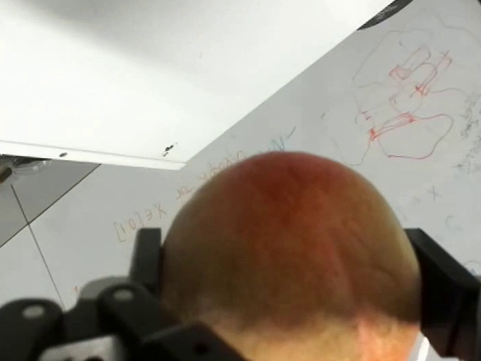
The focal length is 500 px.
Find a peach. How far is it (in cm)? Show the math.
Pixel: (291, 240)
Opposite edges: (163, 262), (417, 258)
Span in the image = √((417 - 163)² + (262 - 258)²) = 254 px
Actual span ≈ 7.2 cm
Depth = focal length × actual span / span in the image = 500 × 7.2 / 254 = 14.2 cm
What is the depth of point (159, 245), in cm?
14.7
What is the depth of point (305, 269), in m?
0.129
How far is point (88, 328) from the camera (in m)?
0.114
